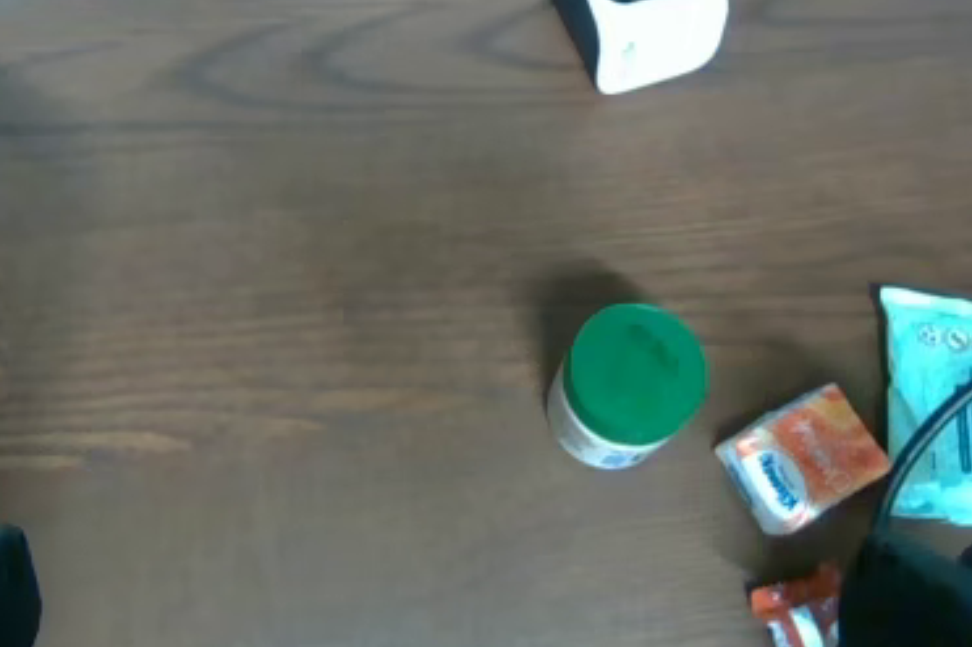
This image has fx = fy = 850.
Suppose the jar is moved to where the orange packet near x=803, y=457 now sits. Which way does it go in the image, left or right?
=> right
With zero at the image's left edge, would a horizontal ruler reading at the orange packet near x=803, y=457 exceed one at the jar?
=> yes
